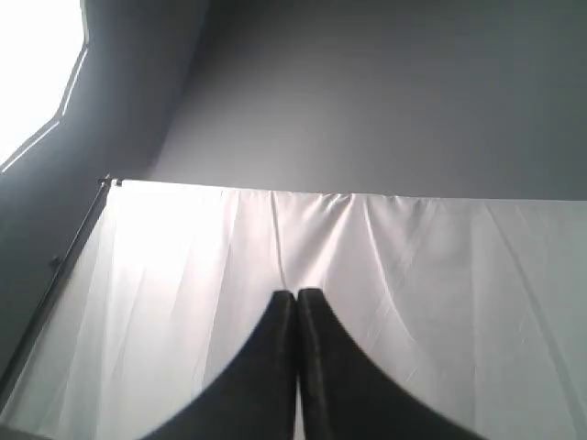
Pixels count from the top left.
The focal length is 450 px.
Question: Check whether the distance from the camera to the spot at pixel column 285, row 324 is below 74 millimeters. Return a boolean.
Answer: False

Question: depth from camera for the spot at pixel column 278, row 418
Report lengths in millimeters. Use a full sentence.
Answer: The spot at pixel column 278, row 418 is at a depth of 64 millimeters.

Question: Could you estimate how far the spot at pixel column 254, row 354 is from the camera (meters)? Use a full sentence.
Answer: Seen from the camera, the spot at pixel column 254, row 354 lies at a depth of 0.085 meters.

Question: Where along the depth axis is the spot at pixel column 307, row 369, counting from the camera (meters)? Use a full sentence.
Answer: The camera is separated from the spot at pixel column 307, row 369 by 0.086 meters.

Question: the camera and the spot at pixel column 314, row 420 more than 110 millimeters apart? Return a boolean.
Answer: False

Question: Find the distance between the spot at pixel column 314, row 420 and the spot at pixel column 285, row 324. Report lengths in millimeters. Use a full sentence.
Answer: The spot at pixel column 314, row 420 and the spot at pixel column 285, row 324 sit about 32 millimeters from each other.

